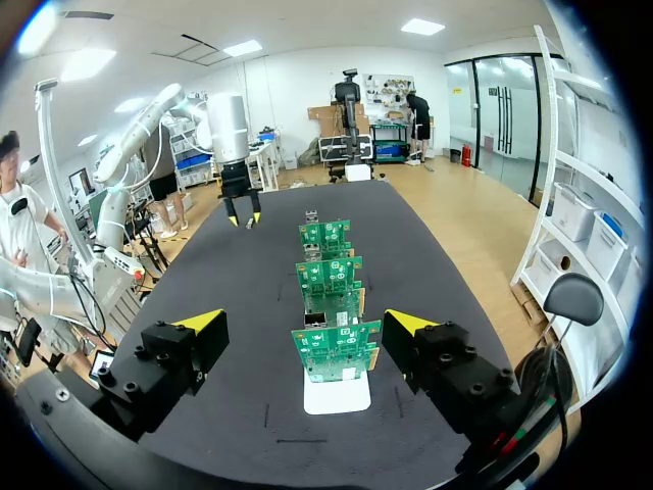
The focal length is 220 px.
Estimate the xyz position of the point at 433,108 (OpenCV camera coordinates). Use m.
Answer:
(2.527, -2.739, 3.418)

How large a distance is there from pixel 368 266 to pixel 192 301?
36.5cm

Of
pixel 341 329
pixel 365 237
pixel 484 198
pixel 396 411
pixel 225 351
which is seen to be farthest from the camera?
pixel 484 198

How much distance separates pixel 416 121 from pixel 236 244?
3.97 meters

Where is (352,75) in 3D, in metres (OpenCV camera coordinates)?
(0.451, -1.879, 1.924)

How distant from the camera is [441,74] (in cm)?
296.3

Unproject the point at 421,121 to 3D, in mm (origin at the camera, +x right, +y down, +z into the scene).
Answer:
(1980, -2126, 3151)

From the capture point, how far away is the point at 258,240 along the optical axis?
1.791 feet

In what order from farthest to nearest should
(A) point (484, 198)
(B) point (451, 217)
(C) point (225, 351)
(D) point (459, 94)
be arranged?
(D) point (459, 94) → (A) point (484, 198) → (B) point (451, 217) → (C) point (225, 351)

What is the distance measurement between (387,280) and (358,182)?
53.2cm

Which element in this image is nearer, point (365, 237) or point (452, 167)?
point (365, 237)

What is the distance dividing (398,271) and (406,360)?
333 millimetres

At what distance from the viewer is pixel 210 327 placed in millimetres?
85

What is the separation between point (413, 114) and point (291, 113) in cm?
226.8

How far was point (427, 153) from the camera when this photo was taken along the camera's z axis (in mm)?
3856

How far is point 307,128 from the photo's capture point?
367.4 centimetres

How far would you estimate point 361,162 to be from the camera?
2.57 meters

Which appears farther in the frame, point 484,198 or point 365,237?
point 484,198

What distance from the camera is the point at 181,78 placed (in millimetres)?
2808

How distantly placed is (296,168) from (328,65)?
2.17m

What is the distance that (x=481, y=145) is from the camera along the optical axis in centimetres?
300.8

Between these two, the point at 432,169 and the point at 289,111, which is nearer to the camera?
the point at 432,169

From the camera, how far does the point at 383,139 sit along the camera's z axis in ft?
12.38
